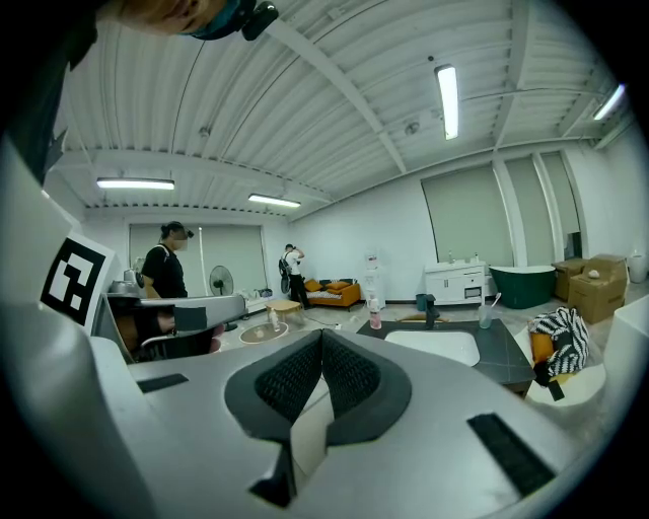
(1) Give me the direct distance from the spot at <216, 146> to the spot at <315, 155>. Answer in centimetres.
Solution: They're about 144.9 centimetres apart.
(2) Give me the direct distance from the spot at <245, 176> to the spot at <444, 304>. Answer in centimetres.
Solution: They're about 383.4 centimetres apart.
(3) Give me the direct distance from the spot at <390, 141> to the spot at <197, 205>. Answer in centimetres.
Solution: They're about 405.5 centimetres apart.
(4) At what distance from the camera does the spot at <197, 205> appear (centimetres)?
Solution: The camera is 283.2 centimetres from the spot at <197, 205>.
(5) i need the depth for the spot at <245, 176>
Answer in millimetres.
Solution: Its depth is about 2098 millimetres.
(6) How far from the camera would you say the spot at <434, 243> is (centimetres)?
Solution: I'd say 258.0 centimetres.
